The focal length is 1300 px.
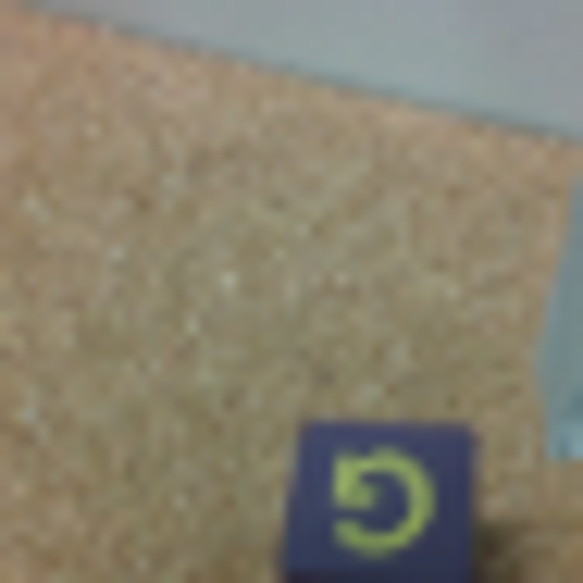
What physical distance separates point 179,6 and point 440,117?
3.49 inches

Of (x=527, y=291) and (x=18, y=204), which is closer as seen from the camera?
(x=527, y=291)

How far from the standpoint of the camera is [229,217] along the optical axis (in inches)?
13.07

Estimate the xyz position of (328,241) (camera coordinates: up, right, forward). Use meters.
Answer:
(0.012, 0.009, 0.323)

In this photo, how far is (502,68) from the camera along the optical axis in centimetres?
35.2

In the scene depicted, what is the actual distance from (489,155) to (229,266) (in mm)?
73

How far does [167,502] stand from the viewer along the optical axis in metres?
0.28

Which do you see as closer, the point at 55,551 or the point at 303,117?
the point at 55,551

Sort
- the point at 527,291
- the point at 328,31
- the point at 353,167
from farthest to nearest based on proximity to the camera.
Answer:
the point at 328,31, the point at 353,167, the point at 527,291

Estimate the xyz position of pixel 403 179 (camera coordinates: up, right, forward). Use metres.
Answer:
(0.028, 0.028, 0.333)

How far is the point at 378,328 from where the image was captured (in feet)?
1.00

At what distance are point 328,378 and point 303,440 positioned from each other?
5.4cm

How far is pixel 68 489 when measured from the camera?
0.29m

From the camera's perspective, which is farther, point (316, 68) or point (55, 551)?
point (316, 68)

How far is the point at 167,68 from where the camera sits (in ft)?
1.21

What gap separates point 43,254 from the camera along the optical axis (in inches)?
13.05

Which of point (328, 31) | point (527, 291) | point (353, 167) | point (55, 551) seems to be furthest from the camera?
point (328, 31)

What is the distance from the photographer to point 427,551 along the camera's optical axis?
227 millimetres

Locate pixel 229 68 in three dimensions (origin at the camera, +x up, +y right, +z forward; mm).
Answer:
(62, -17, 367)

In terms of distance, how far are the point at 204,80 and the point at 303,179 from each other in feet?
0.16

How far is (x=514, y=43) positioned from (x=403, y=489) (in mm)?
164

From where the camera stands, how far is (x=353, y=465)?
9.42 inches
